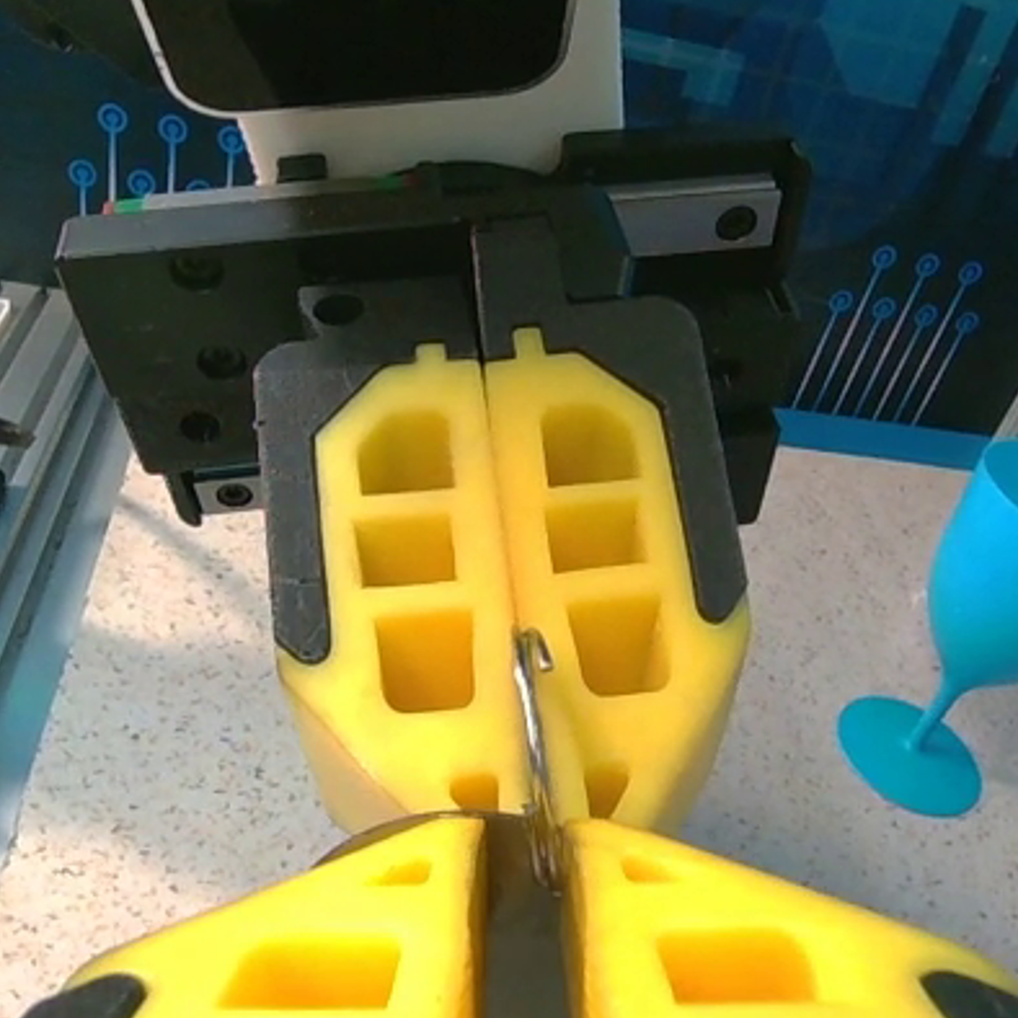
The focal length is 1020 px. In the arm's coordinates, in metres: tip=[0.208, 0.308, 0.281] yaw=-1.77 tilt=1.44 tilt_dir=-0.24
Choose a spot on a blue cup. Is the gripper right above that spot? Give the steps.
Blue cup: at (1011, 613)
Where the gripper would land: (524, 872)
Gap right in the picture ≈ 0.242 m
Gap up in the picture ≈ 0.255 m
Picture right, in the arm's axes = (cos(yaw), sin(yaw)) = (cos(-1.77), sin(-1.77)) = (-0.198, -0.980)
Picture up, in the arm's axes = (-sin(yaw), cos(yaw)) = (0.980, -0.198)
Move = gap right * picture right + gap up * picture up = 0.242 * (-0.198, -0.980) + 0.255 * (0.980, -0.198) = (0.202, -0.288) m
New position = tip + move = (0.208, 0.308) + (0.202, -0.288) = (0.410, 0.020) m
Distance to move = sqrt(0.202^2 + (-0.288)^2) = 0.352 m
Lined up (within 0.02 m)? 0.352 >= 0.02, so no
